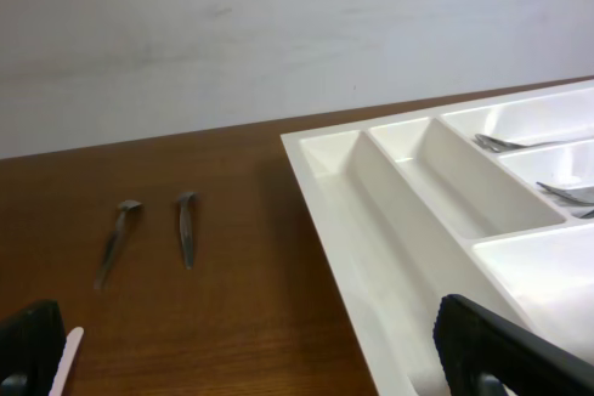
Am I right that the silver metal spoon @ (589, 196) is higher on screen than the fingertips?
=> Yes.
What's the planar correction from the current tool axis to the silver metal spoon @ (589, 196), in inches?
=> 12.2 inches right and 3.9 inches down.
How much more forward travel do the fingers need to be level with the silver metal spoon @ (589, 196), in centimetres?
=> 24.5 centimetres.
